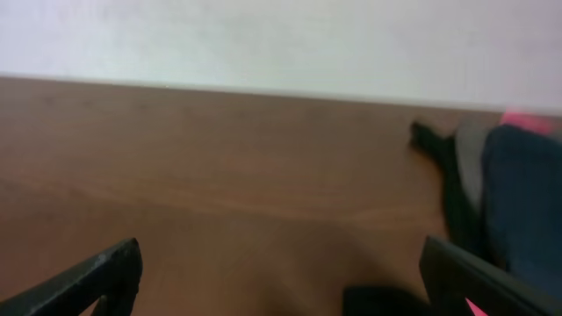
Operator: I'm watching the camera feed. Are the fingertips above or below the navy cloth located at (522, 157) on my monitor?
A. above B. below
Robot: B
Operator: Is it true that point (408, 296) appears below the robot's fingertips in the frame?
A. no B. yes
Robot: B
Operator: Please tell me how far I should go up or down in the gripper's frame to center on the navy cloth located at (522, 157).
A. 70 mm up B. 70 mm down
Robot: B
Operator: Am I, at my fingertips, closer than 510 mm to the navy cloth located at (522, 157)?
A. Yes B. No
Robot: A
